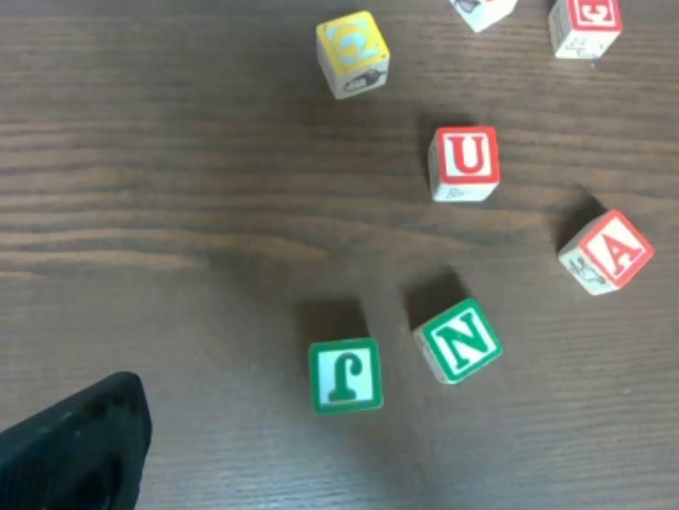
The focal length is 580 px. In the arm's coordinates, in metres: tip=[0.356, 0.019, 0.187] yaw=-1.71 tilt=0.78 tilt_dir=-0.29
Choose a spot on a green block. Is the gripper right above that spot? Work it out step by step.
Green block: at (343, 359)
Going straight down, the gripper lands at: (366, 397)
Error right in the picture ≈ -0.010 m
Error up in the picture ≈ 0.016 m
Picture right, in the arm's axes = (cos(yaw), sin(yaw)) = (cos(-1.71), sin(-1.71)) = (-0.139, -0.990)
Picture up, in the arm's axes = (-sin(yaw), cos(yaw)) = (0.990, -0.139)
Move = error right * picture right + error up * picture up = -0.010 * (-0.139, -0.990) + 0.016 * (0.990, -0.139) = (0.017, 0.008) m
New position = tip + move = (0.356, 0.019) + (0.017, 0.008) = (0.373, 0.027) m
Distance to move = sqrt(0.017^2 + 0.008^2) = 0.019 m
Lined up (within 0.02 m)? 0.019 < 0.02, so yes
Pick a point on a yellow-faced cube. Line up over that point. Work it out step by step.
Yellow-faced cube: at (347, 36)
Going straight down, the gripper lands at: (366, 397)
Error right in the picture ≈ -0.018 m
Error up in the picture ≈ 0.176 m
Picture right, in the arm's axes = (cos(yaw), sin(yaw)) = (cos(-1.71), sin(-1.71)) = (-0.139, -0.990)
Picture up, in the arm's axes = (-sin(yaw), cos(yaw)) = (0.990, -0.139)
Move = error right * picture right + error up * picture up = -0.018 * (-0.139, -0.990) + 0.176 * (0.990, -0.139) = (0.177, -0.007) m
New position = tip + move = (0.356, 0.019) + (0.177, -0.007) = (0.533, 0.012) m
Distance to move = sqrt(0.177^2 + (-0.007)^2) = 0.177 m
Lined up before moving (within 0.02 m)? 0.177 >= 0.02, so no
